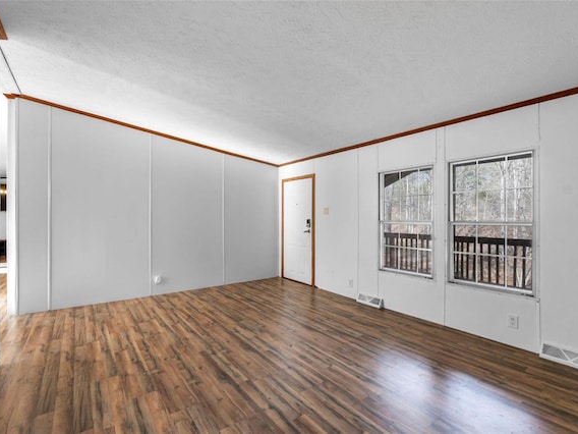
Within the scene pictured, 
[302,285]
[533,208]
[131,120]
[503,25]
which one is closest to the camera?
[503,25]

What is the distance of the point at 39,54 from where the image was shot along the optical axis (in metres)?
2.67

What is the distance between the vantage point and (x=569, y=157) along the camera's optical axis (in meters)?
2.63

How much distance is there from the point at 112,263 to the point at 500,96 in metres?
5.49

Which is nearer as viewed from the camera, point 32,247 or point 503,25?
point 503,25

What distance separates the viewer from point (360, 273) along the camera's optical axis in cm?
453

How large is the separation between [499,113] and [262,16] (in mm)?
2758

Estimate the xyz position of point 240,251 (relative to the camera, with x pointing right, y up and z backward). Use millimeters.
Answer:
(-1005, -709, -5762)

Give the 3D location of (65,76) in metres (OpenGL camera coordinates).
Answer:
(-2.48, 1.56, -3.07)

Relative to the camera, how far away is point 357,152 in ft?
15.1

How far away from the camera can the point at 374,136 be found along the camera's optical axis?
415 centimetres

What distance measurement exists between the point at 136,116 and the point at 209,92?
66.5 inches

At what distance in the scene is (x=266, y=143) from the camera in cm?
479

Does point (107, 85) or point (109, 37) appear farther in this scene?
point (107, 85)

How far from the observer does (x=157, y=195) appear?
477 cm

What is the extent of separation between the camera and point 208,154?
5350mm

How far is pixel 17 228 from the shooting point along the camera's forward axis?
3.68 m

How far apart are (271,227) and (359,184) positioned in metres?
2.43

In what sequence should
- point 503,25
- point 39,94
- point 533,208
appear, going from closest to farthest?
point 503,25
point 533,208
point 39,94

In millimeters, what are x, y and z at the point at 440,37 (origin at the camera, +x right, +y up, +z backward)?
(1077, 1280, -1978)

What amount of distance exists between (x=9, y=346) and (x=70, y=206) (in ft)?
6.46

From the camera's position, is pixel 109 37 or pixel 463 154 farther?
pixel 463 154

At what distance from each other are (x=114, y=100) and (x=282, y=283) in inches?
163
